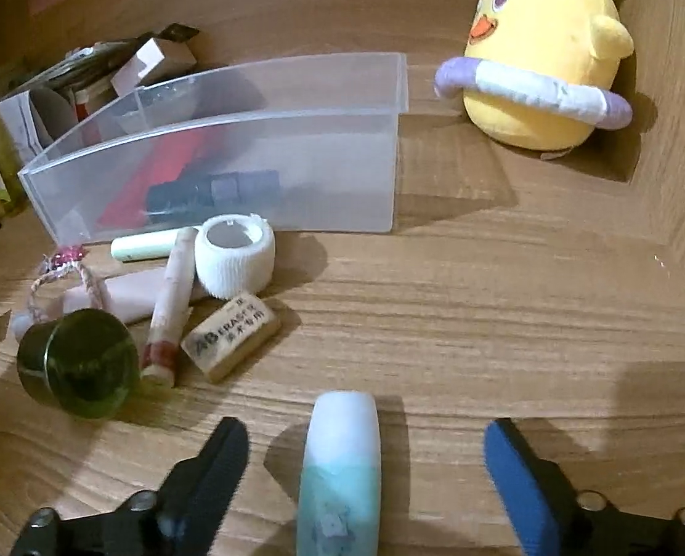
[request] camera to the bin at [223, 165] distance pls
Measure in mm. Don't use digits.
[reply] One hundred eighty-eight millimetres
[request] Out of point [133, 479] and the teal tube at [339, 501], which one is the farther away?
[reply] Point [133, 479]
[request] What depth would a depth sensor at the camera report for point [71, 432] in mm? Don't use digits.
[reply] One hundred thirty-one millimetres
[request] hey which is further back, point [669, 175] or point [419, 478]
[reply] Point [669, 175]
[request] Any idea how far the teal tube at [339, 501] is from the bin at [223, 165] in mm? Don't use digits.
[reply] One hundred sixty-six millimetres
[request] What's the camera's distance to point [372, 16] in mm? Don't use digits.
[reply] Three hundred thirty-one millimetres
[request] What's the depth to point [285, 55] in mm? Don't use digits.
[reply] Three hundred seventy-three millimetres
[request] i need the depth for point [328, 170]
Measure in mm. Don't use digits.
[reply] One hundred eighty-five millimetres
